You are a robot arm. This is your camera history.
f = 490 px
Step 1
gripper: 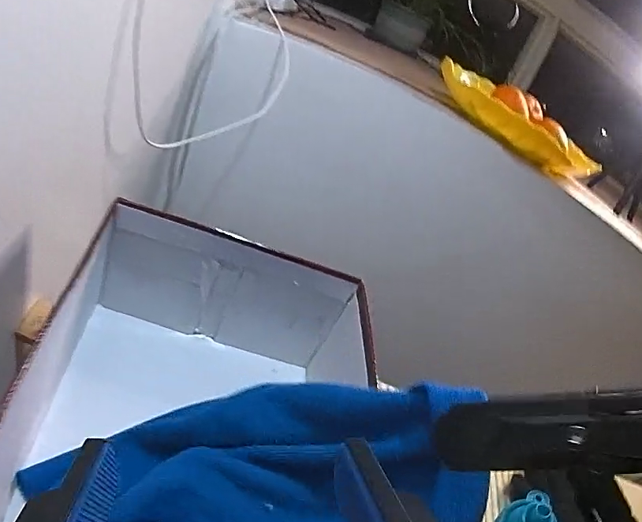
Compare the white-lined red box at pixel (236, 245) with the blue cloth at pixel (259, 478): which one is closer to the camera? the blue cloth
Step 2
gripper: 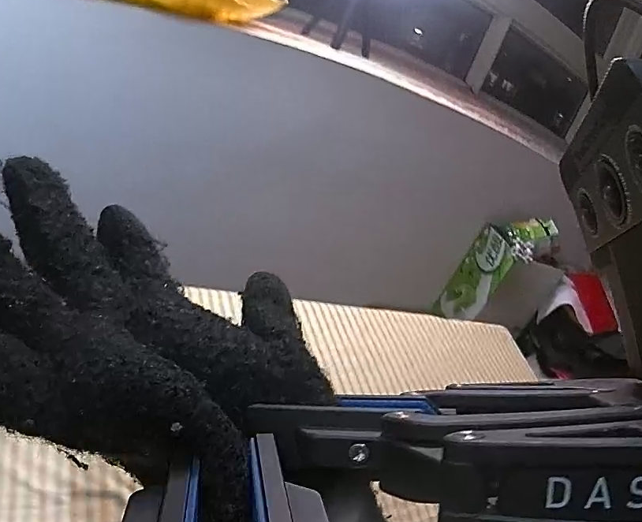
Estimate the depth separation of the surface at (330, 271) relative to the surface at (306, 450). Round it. approx. 0.79 m
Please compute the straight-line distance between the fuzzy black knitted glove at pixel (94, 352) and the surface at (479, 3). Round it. approx. 1.79 m
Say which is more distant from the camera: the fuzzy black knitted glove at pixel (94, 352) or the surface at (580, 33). the surface at (580, 33)
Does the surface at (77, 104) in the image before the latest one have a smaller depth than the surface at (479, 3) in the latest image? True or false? true
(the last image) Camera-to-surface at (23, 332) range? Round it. approx. 0.11 m
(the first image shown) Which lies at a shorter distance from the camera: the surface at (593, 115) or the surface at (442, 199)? the surface at (442, 199)
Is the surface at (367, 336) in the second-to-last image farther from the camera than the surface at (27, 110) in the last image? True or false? false
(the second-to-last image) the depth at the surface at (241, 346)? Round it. approx. 0.39 m
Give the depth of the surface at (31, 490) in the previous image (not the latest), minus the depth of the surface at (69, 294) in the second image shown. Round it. 0.07 m
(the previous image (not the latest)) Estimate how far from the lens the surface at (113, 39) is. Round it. approx. 0.29 m
